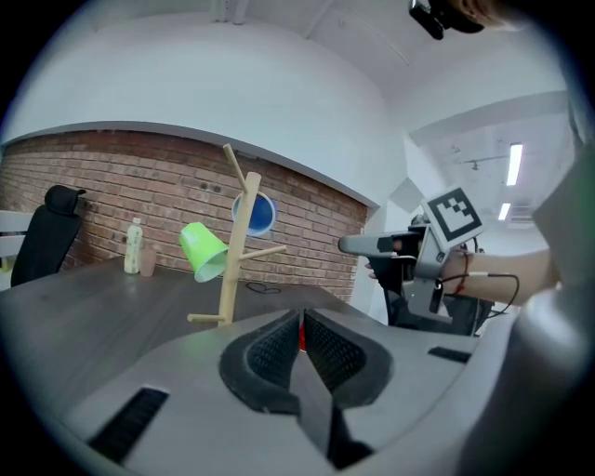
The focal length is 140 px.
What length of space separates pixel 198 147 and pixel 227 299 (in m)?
0.831

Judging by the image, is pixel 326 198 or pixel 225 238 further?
pixel 326 198

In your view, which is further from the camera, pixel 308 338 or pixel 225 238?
pixel 225 238

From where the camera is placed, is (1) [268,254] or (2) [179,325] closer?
(1) [268,254]

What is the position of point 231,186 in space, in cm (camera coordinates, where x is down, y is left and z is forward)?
(-27.3, 35.9, 67.5)

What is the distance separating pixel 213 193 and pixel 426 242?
0.811 metres

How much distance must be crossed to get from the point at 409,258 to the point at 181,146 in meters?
1.009

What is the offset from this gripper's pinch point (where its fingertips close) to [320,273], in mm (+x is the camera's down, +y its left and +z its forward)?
(190, -137, 810)

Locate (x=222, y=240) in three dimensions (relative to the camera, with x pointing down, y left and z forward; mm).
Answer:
(13, 392, 669)

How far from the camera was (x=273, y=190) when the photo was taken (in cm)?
77.2

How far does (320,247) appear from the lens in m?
0.912

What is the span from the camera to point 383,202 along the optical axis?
0.961 m

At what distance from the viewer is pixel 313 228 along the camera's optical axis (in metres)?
0.888

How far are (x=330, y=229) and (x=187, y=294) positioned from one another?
0.860 m

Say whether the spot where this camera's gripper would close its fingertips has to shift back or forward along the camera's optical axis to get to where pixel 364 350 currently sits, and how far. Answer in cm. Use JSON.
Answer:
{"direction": "back", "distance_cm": 6.0}

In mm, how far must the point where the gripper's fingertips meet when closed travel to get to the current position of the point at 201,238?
174

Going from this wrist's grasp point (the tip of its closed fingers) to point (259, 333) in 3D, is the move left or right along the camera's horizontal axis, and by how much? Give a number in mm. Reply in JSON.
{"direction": "left", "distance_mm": 30}

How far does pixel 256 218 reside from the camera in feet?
0.748

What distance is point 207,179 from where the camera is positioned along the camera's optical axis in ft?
2.038

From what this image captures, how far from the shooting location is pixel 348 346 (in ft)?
0.197

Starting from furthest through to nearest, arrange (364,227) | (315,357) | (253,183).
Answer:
(364,227) > (253,183) > (315,357)

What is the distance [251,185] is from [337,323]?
19.1 centimetres

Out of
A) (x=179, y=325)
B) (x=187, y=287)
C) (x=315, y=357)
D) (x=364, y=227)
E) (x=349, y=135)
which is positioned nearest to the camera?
(x=315, y=357)

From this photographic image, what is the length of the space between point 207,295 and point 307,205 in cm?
70.8

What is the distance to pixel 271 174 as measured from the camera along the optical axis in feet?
2.495

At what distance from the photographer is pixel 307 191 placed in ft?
2.823

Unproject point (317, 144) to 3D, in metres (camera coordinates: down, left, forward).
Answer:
(-0.545, -0.109, 0.723)
